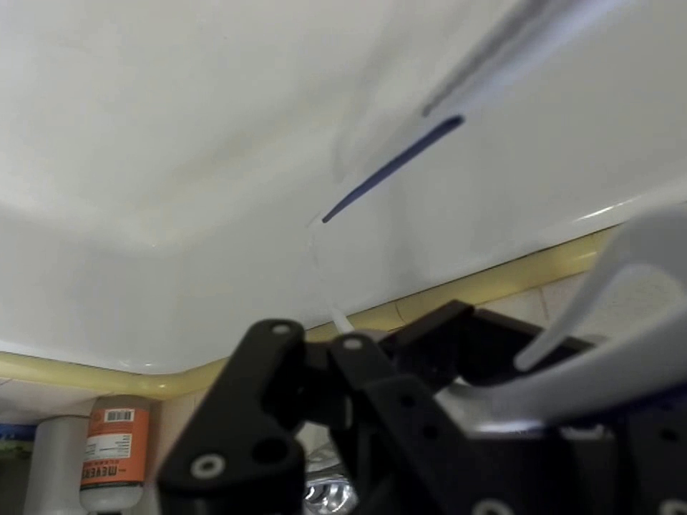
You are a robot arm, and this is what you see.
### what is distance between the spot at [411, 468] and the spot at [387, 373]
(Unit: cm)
3.2

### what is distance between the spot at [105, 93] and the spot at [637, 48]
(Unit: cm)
41.6

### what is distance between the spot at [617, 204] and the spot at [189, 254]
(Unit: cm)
48.3

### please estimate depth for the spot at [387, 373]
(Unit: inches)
4.4

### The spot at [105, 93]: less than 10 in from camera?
nope

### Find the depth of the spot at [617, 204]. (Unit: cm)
36.3

